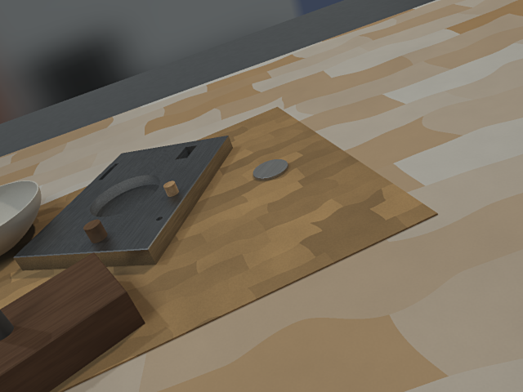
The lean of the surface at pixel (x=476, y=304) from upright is 90°.
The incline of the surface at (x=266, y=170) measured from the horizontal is 0°.
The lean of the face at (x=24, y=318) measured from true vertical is 90°.
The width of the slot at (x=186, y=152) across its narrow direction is 1 cm.
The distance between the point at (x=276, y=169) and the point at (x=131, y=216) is 10 cm.
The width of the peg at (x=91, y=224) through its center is 1 cm.
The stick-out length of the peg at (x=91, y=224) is 1 cm.
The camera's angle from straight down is 61°.
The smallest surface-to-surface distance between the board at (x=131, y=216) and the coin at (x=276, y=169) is 3 cm.
